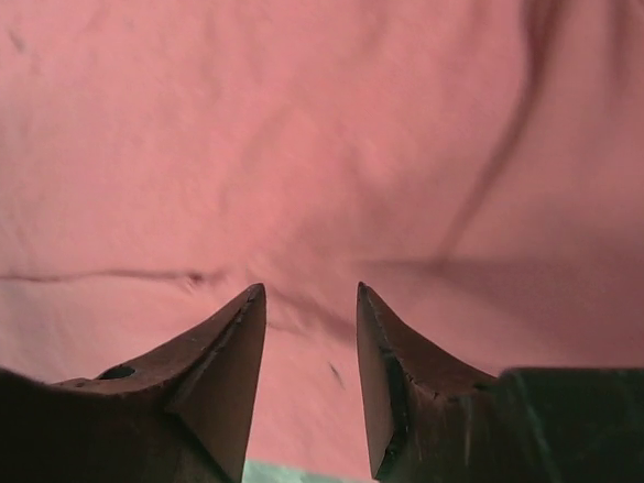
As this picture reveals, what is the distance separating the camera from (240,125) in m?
0.196

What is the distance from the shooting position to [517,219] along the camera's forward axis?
0.145m

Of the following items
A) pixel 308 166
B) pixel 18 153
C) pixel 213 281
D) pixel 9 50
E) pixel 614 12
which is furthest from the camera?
pixel 18 153

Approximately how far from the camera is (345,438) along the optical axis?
0.209 meters

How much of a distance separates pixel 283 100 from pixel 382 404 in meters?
0.137

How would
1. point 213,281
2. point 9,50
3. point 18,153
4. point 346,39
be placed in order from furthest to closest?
point 18,153, point 9,50, point 213,281, point 346,39

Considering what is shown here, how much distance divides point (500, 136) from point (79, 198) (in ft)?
0.842

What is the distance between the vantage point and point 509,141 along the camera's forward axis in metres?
0.140

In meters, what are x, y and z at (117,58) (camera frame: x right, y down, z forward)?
(-0.109, -0.097, 0.229)

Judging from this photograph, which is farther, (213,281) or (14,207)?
(14,207)

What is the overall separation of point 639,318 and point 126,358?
0.292 meters

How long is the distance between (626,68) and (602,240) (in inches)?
1.97

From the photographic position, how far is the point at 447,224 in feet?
0.517

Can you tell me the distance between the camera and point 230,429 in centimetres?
10.0

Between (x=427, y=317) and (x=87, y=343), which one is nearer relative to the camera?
(x=427, y=317)

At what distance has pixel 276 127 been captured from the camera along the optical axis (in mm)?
186

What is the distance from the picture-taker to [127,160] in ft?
0.802

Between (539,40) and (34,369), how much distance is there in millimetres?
451

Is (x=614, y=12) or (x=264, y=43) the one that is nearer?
(x=614, y=12)

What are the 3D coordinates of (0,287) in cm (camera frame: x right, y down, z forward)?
(-28.6, 4.1, 38.2)

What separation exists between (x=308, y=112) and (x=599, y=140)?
0.339 ft

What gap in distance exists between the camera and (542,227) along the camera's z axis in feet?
0.463

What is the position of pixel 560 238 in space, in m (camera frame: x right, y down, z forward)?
(0.077, -0.001, 0.139)
